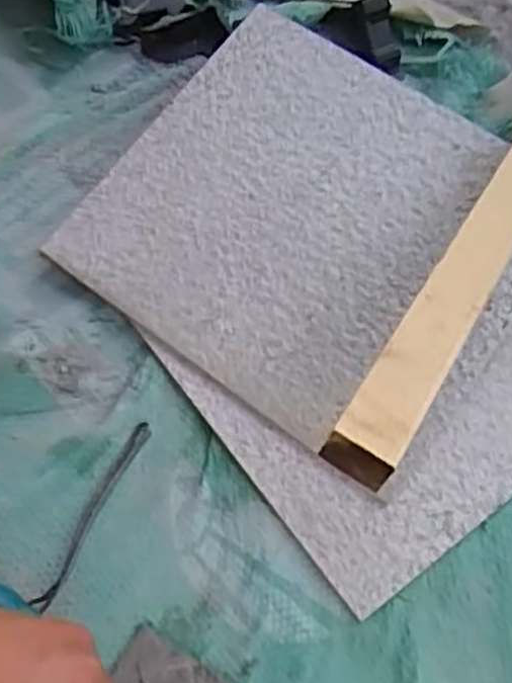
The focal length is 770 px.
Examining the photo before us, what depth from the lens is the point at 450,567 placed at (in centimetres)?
49.4

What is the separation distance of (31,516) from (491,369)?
1.082 ft

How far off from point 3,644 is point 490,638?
0.291 meters

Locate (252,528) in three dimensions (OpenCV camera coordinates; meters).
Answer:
(-0.003, 0.121, 0.498)

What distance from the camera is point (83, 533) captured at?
487 mm

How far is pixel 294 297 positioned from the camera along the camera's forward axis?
0.548 m

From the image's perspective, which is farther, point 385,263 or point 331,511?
point 385,263

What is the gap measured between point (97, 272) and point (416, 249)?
0.765 ft

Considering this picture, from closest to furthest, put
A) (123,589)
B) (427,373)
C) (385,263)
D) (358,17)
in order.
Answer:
(427,373) → (123,589) → (385,263) → (358,17)

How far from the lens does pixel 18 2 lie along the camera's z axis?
2.510ft

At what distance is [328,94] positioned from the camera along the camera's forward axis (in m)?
0.614

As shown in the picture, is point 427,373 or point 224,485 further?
point 224,485

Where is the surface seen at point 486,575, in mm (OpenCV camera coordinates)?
(144, 147, 495)

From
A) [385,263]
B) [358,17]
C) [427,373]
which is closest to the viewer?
[427,373]

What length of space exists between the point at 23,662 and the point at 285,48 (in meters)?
0.500

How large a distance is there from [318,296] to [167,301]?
0.108 m

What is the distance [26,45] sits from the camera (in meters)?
0.713

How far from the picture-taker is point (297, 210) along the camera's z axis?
57.5 cm

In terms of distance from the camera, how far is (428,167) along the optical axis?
0.585 metres

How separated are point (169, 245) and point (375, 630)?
0.299 m

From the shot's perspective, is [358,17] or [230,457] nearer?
[230,457]

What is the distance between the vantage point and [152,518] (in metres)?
0.496

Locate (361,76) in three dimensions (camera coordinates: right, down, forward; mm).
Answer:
(84, -211, 616)
